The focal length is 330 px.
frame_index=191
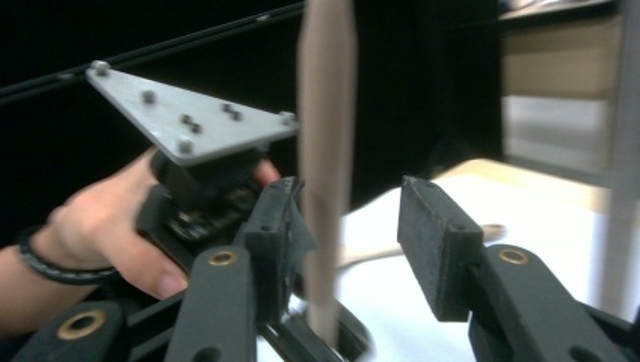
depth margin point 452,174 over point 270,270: 52.9 cm
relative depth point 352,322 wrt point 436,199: 7.1 cm
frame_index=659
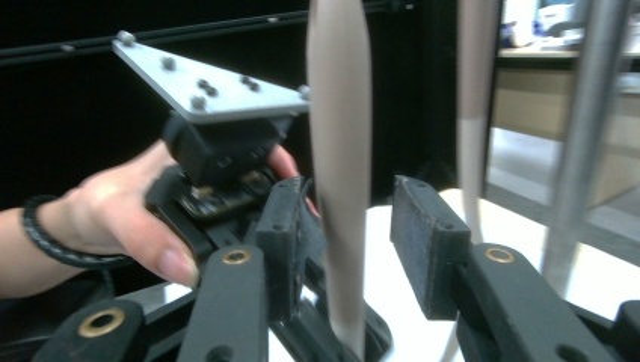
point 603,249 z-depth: 133.4 cm
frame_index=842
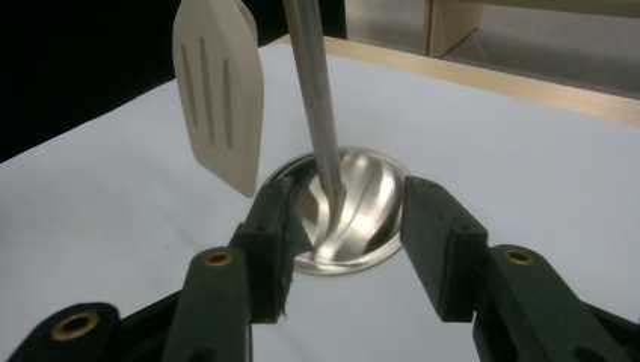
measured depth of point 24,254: 30.3 cm
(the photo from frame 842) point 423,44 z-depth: 172.4 cm
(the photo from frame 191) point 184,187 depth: 16.4 cm
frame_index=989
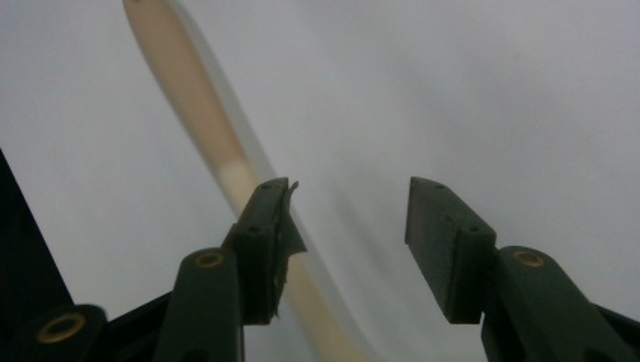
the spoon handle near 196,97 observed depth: 18.1 cm
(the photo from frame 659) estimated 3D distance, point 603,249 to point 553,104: 63.3 cm
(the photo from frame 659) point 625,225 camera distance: 145.4 cm
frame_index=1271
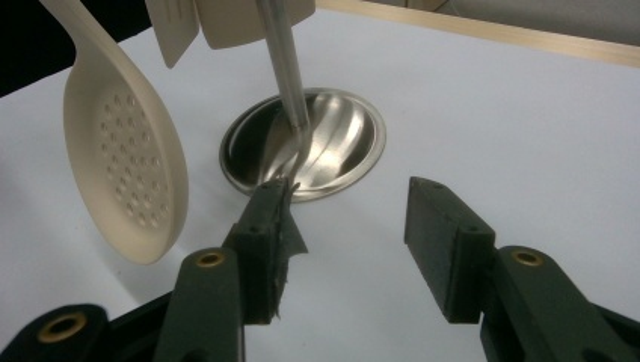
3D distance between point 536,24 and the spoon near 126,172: 199.7 cm
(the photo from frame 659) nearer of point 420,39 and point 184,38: point 184,38
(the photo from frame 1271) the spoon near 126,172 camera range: 18.9 cm
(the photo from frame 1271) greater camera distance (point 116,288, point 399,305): point 116,288
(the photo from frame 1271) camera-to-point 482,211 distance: 22.7 cm
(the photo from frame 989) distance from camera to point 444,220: 7.7 cm
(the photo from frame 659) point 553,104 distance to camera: 140.3 cm
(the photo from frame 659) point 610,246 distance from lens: 134.8 cm
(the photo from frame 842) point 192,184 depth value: 34.1 cm
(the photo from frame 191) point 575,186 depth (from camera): 49.8 cm
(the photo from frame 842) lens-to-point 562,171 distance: 28.6 cm
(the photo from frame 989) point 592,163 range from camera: 16.4 cm
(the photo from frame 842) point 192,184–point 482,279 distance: 31.8 cm
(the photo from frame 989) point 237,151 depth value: 17.5 cm
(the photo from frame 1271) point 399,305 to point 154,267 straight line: 16.9 cm
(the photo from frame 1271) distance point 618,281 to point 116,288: 31.2 cm
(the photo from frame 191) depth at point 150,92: 14.7 cm
